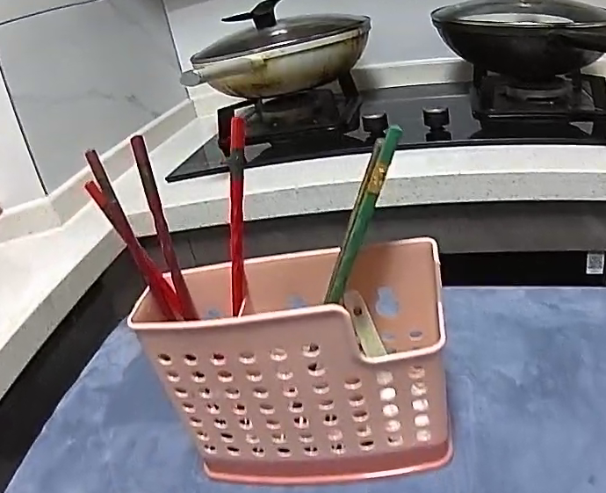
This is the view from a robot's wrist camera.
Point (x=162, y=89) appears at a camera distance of 1.183 metres.
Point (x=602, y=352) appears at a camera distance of 0.401 metres.
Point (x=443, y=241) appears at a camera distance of 0.708 metres.
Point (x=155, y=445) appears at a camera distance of 0.424 metres.
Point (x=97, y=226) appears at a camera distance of 0.775 metres.
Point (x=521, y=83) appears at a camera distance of 0.850 metres.
